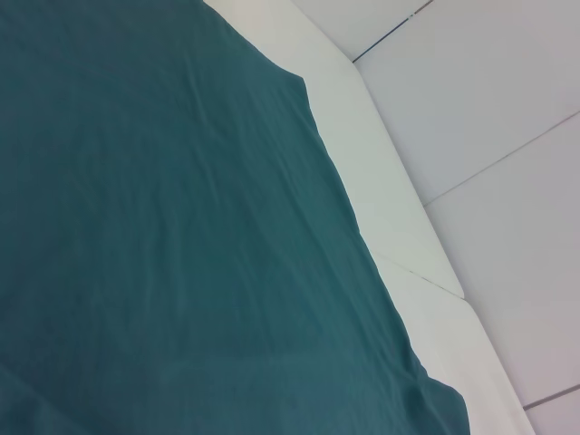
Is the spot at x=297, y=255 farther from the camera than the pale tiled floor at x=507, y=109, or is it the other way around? The pale tiled floor at x=507, y=109
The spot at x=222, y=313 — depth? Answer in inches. 14.4 in
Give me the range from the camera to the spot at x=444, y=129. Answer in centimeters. 104.4 cm
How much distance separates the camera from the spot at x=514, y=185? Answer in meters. 0.933 m
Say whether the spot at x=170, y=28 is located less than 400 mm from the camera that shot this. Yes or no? No
